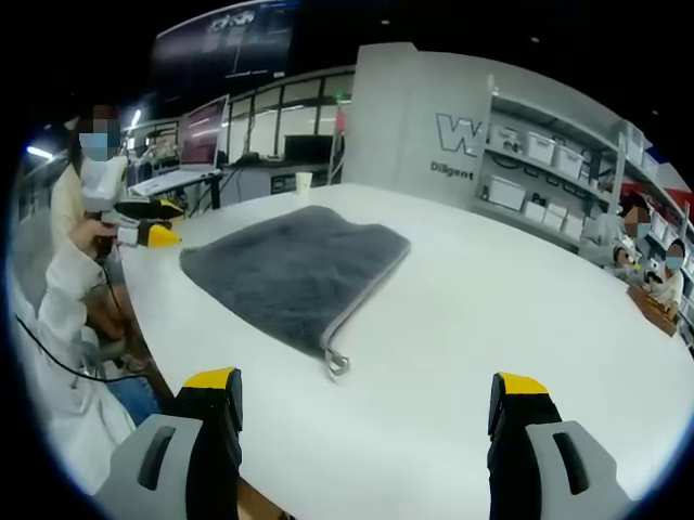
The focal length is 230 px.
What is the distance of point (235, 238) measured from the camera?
0.36 m

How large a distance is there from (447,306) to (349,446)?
24.4cm

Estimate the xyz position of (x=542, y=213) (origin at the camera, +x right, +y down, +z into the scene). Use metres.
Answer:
(1.867, -0.571, 1.755)

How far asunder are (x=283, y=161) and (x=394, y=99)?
1.54 meters

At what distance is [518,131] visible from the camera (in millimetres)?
1759

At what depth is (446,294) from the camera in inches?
13.84

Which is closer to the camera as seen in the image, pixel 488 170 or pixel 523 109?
pixel 523 109

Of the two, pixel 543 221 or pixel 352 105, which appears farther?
pixel 352 105

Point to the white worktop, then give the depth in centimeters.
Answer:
(521, 314), 31.8 centimeters

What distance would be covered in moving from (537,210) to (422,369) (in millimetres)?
2444

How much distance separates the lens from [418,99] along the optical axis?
6.989 ft

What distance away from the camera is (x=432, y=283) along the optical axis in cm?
37.7

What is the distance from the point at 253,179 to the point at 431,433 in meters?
2.48

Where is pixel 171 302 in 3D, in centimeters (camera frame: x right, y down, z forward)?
(-26.7, 4.7, 24.2)

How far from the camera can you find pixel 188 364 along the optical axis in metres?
0.17

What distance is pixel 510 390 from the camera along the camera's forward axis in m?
0.07

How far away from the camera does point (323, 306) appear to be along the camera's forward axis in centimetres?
27.0
